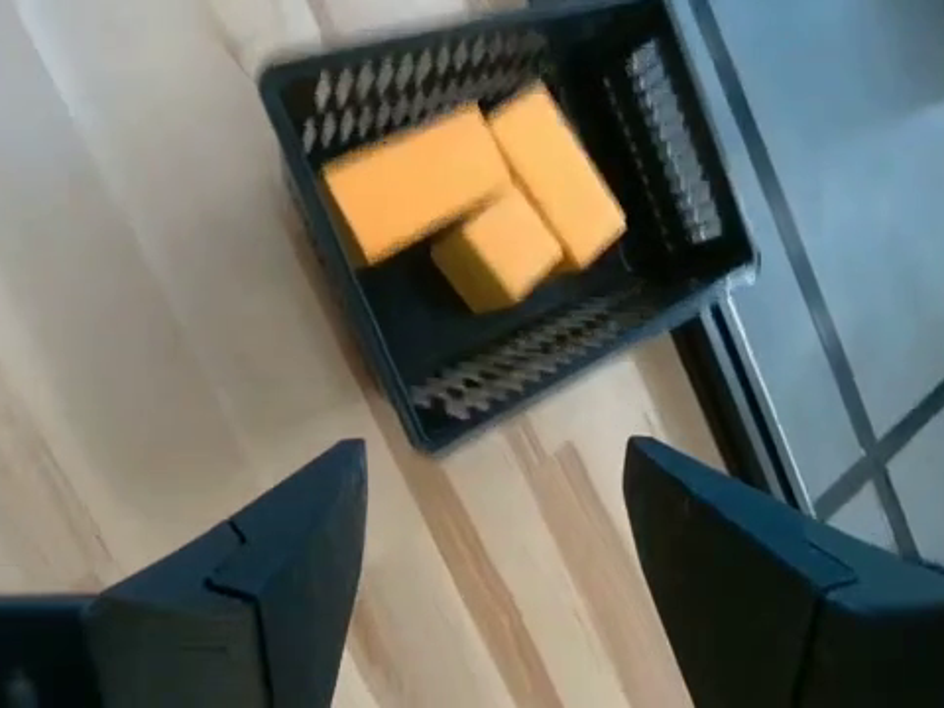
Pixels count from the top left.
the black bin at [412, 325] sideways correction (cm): 2.3 left
